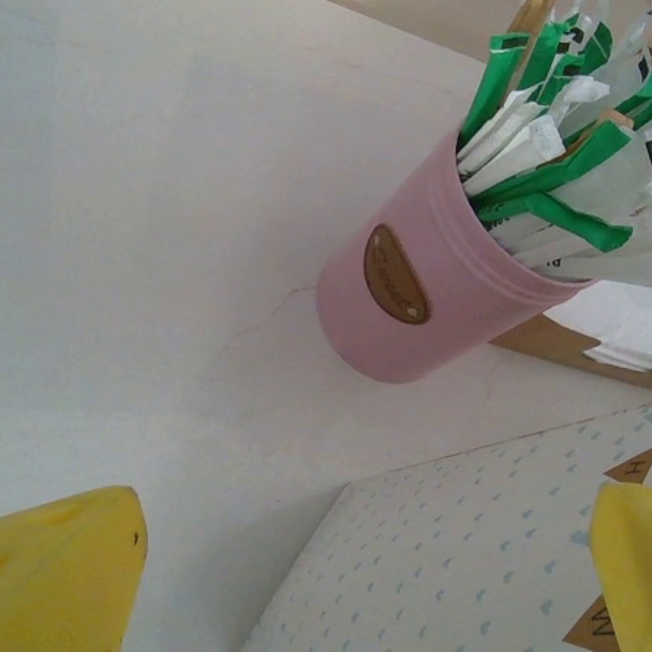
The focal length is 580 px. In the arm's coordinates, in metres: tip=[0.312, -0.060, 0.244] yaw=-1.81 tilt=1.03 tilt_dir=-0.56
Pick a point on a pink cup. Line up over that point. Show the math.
Pink cup: at (421, 286)
Spot straight below the gripper: (143, 579)
Gap right in the picture ~ 0.097 m
Gap up in the picture ~ 0.132 m
Picture right, in the arm's axes = (cos(yaw), sin(yaw)) = (cos(-1.81), sin(-1.81)) = (-0.237, -0.972)
Picture up, in the arm's axes = (-sin(yaw), cos(yaw)) = (0.972, -0.237)
Move = gap right * picture right + gap up * picture up = 0.097 * (-0.237, -0.972) + 0.132 * (0.972, -0.237) = (0.105, -0.126) m
Target = tip + move = (0.312, -0.060) + (0.105, -0.126) = (0.417, -0.186) m
Length of the move = sqrt(0.105**2 + (-0.126)**2) = 0.164 m
Lined up to begin with (within 0.02 m)? 0.164 >= 0.02, so no
